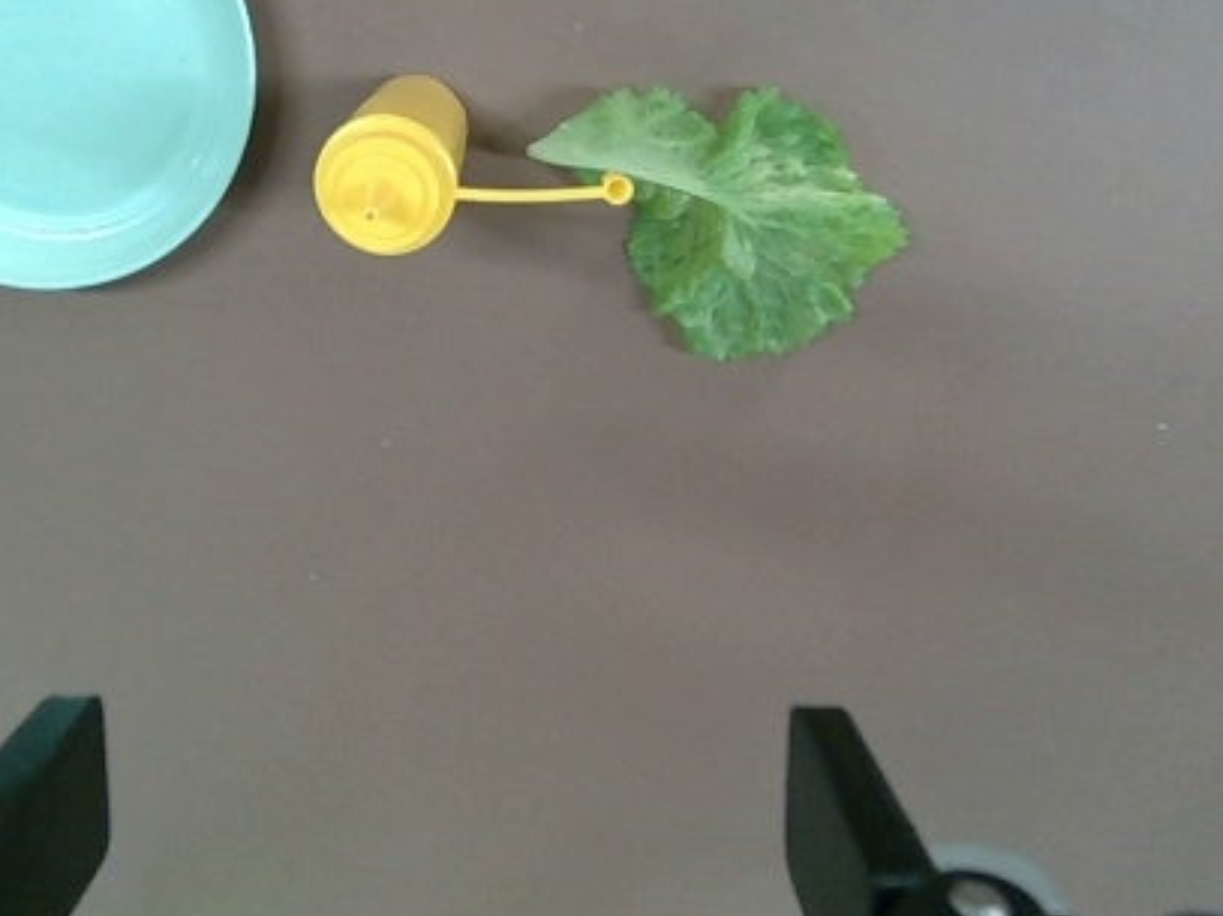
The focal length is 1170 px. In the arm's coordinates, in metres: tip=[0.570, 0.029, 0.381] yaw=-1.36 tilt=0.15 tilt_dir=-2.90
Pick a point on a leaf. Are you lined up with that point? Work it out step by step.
Leaf: at (755, 235)
Where the gripper would land: (497, 217)
Gap right in the picture ≈ 0.115 m
Gap up in the picture ≈ -0.005 m
Picture right, in the arm's axes = (cos(yaw), sin(yaw)) = (cos(-1.36), sin(-1.36)) = (0.209, -0.978)
Picture up, in the arm's axes = (-sin(yaw), cos(yaw)) = (0.978, 0.209)
Move = gap right · picture right + gap up · picture up = 0.115 · (0.209, -0.978) + (-0.005) · (0.978, 0.209) = (0.019, -0.114) m
New position = tip + move = (0.570, 0.029) + (0.019, -0.114) = (0.589, -0.085) m
Length of the move = √(0.019² + (-0.114)²) = 0.116 m
Lined up (within 0.02 m)? 0.116 ≥ 0.02, so no
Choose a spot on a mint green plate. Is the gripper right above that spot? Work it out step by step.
Mint green plate: at (22, 70)
Where the gripper would land: (497, 217)
Gap right in the picture ≈ -0.206 m
Gap up in the picture ≈ 0.070 m
Picture right, in the arm's axes = (cos(yaw), sin(yaw)) = (cos(-1.36), sin(-1.36)) = (0.209, -0.978)
Picture up, in the arm's axes = (-sin(yaw), cos(yaw)) = (0.978, 0.209)
Move = gap right · picture right + gap up · picture up = -0.206 · (0.209, -0.978) + 0.070 · (0.978, 0.209) = (0.025, 0.216) m
New position = tip + move = (0.570, 0.029) + (0.025, 0.216) = (0.595, 0.245) m
Length of the move = √(0.025² + 0.216²) = 0.217 m
Lined up (within 0.02 m)? 0.217 ≥ 0.02, so no
